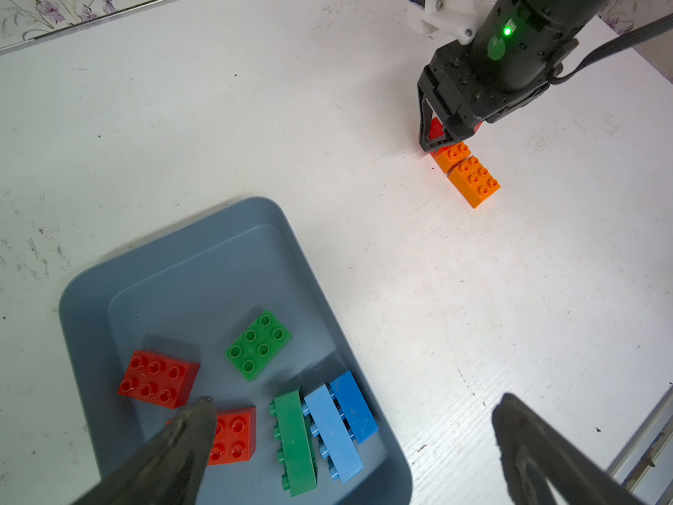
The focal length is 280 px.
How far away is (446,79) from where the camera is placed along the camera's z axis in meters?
0.232

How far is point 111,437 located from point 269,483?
0.400ft

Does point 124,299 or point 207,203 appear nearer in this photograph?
point 124,299

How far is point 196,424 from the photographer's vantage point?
0.089 meters

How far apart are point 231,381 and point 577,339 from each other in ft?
1.135

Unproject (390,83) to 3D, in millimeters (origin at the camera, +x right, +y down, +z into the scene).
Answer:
(73, -211, 370)

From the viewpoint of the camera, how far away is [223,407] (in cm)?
25.2

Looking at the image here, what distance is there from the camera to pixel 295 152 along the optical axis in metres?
0.333

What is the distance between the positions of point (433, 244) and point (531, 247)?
0.117m

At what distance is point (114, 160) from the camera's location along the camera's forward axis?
32.3 cm

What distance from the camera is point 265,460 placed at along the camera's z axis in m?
0.242

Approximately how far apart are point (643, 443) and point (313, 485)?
0.316 m

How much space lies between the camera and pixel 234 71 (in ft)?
1.203

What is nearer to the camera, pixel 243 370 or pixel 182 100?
pixel 243 370

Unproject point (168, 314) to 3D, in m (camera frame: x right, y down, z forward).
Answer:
(-0.153, 0.054, 0.274)

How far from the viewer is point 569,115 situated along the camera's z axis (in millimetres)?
370

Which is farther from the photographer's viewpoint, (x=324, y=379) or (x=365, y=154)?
(x=365, y=154)
